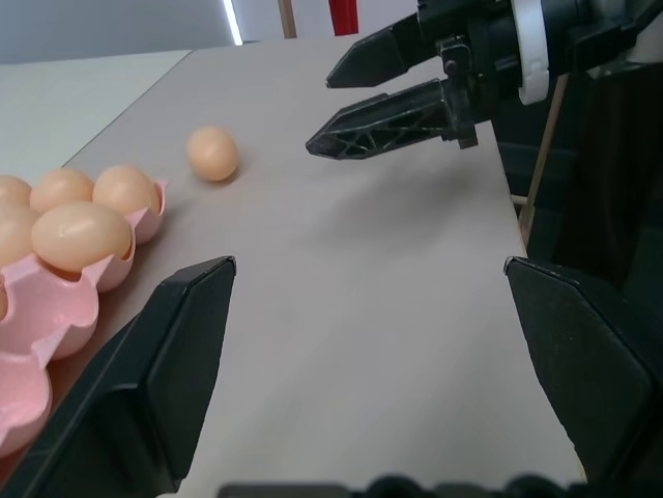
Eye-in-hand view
* **the point at x=269, y=187 depth estimate (centimetres):** 30.1
* **the point at x=372, y=181 compared to the point at x=530, y=83, nearer:** point at x=530, y=83
* **the point at x=440, y=209 depth (centimetres):** 26.1
* **closest between the point at x=195, y=365 and the point at x=373, y=389:** point at x=195, y=365
* **the point at x=585, y=447 camera range (centimetres):** 7.3
